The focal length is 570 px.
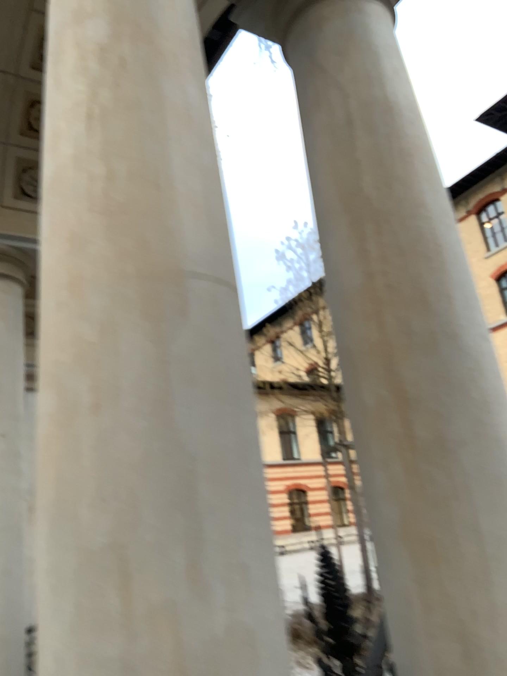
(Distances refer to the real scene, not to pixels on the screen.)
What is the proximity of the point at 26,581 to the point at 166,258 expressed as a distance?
91.1 inches

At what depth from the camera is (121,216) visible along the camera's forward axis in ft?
3.20

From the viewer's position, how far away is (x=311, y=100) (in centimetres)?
168

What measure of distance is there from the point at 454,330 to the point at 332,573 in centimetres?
61

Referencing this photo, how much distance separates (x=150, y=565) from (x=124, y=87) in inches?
33.5

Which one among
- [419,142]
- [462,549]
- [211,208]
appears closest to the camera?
[211,208]

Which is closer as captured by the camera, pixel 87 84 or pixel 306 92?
pixel 87 84

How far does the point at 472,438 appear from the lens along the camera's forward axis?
123cm

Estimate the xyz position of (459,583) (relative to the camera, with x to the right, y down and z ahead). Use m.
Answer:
(0.42, 0.51, 1.14)

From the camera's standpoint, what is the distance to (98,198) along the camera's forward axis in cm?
100

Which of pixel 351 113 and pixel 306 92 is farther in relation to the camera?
pixel 306 92

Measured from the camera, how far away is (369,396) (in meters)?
1.36

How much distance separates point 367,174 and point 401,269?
0.96 feet

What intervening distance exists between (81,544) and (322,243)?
102 centimetres

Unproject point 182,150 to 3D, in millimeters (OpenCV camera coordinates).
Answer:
(-132, -339, 1068)

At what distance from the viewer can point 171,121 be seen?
1084 mm

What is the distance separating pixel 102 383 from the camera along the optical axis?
34.4 inches

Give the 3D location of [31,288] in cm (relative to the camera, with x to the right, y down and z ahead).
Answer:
(-128, -25, 331)

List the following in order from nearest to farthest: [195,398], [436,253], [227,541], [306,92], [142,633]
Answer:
[142,633], [227,541], [195,398], [436,253], [306,92]

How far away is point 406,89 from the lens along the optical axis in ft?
5.29

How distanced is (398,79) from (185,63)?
72 centimetres

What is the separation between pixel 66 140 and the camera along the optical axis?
108 cm

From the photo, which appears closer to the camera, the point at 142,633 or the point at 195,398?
the point at 142,633
